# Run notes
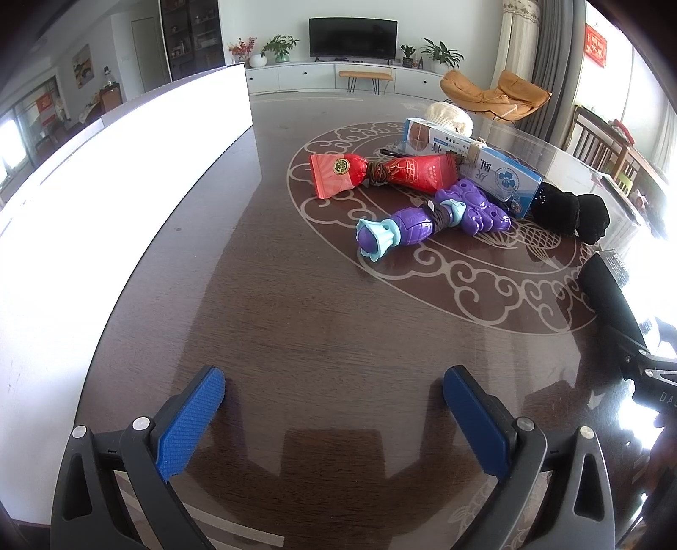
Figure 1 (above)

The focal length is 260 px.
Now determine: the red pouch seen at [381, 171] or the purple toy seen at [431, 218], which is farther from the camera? The red pouch.
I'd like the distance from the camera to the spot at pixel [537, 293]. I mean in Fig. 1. 0.138 meters.
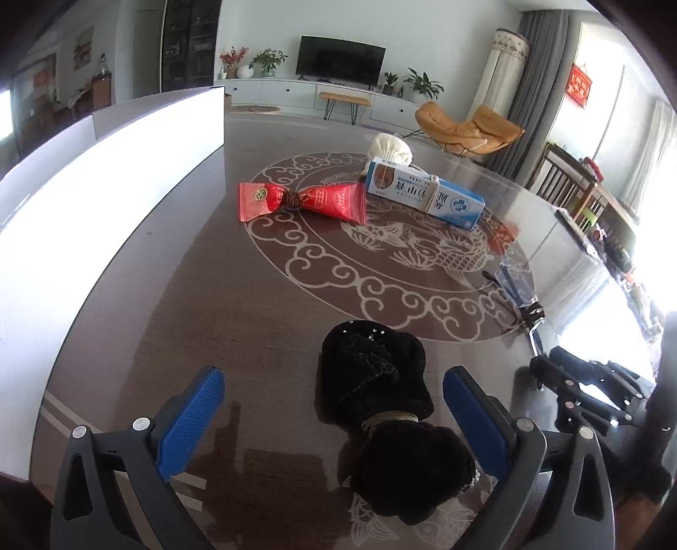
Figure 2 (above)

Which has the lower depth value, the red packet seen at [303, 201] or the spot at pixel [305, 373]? The spot at pixel [305, 373].
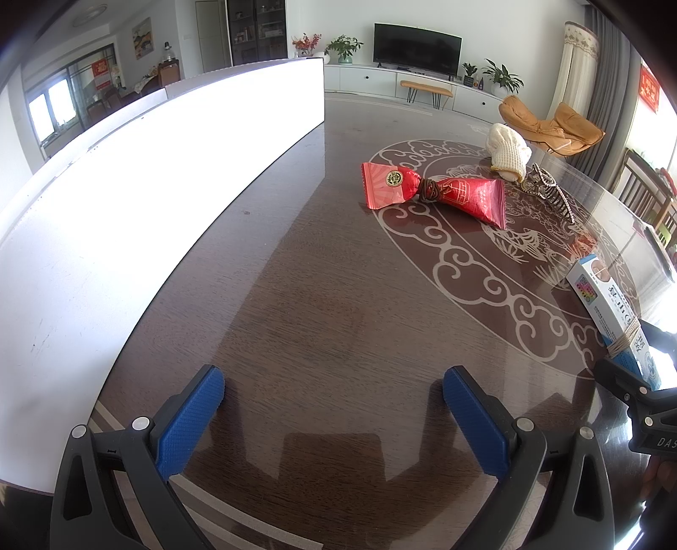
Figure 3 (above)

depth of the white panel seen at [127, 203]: 0.096 meters.
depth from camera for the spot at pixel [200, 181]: 0.148 meters.
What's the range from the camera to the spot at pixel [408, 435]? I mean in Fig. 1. 0.097 meters.
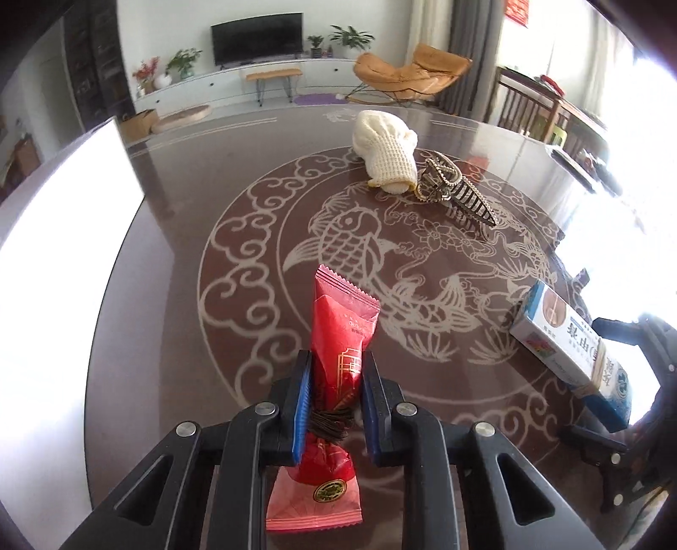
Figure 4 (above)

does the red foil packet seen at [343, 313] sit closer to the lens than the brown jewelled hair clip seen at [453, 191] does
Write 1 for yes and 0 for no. 1
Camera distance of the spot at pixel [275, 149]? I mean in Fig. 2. 0.345 meters.
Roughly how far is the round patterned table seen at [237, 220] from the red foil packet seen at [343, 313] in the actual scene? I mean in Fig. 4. 0.129 meters.
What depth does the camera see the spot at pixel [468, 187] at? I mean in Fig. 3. 0.171 meters.
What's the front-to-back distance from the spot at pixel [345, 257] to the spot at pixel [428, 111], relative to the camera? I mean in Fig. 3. 0.230 meters.
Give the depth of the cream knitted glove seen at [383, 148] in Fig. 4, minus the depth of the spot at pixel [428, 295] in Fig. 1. 0.068 meters.
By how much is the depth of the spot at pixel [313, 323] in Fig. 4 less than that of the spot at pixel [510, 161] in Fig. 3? 0.105 meters.
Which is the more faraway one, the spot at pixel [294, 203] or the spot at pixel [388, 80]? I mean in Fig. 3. The spot at pixel [388, 80].
